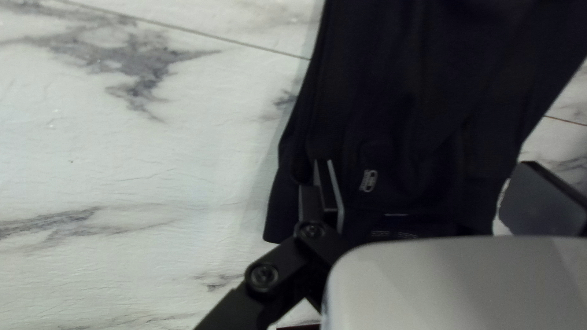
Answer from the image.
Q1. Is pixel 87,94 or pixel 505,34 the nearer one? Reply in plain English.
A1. Should be pixel 87,94.

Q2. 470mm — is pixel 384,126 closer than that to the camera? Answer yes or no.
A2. Yes.

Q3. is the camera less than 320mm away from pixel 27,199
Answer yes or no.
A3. Yes.

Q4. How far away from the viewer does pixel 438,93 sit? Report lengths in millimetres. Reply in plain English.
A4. Around 217mm.

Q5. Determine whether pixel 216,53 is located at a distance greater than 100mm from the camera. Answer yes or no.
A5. Yes.

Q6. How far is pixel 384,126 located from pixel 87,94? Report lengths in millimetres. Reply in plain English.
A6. Straight line: 179mm.

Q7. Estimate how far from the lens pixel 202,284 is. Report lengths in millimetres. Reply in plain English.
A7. 279mm or so.

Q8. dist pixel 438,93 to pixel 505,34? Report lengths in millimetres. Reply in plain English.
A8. About 56mm apart.

